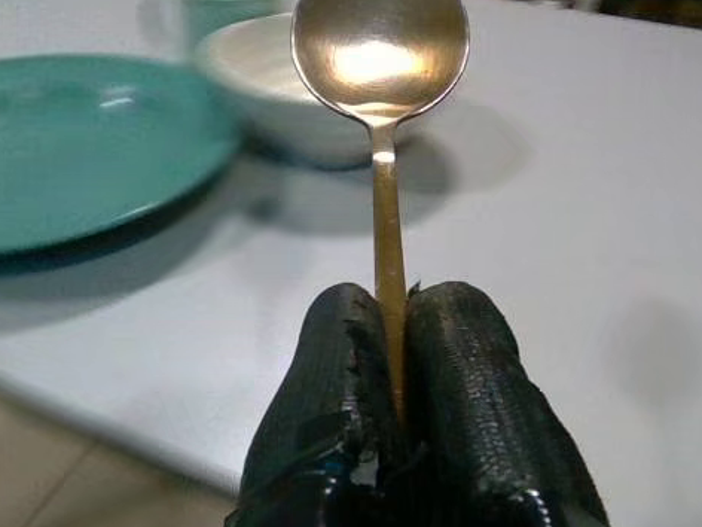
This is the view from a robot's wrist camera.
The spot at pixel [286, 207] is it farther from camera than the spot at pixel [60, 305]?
Yes
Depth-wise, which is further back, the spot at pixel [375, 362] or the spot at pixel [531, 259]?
spot at pixel [531, 259]
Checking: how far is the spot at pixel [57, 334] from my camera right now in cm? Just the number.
24
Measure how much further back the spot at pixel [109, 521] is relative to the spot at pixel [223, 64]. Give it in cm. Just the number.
46
